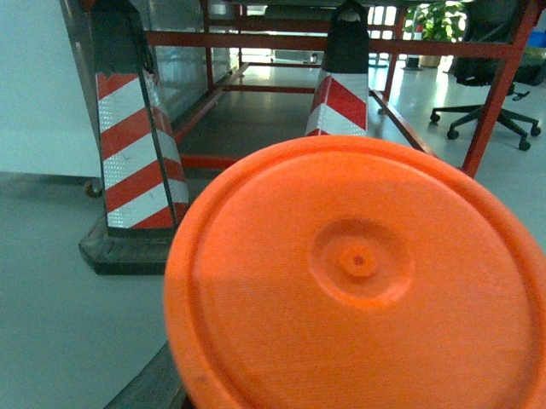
> Tell me how far into the scene pixel (517, 43) sits, measured from the camera.
40.1 inches
> For pixel (140, 39) and pixel (162, 385), whose distance to the camera is larger?
pixel (140, 39)
> Out of pixel (364, 304) and pixel (334, 37), which one is the farther away?
pixel (334, 37)
> How far apart, point to point, are pixel (517, 43) and pixel (140, 39)?
41.9 inches
> Range to pixel (484, 130)?
46.1 inches
> Can you tell how far pixel (206, 274) is from the camera?
3.0 inches
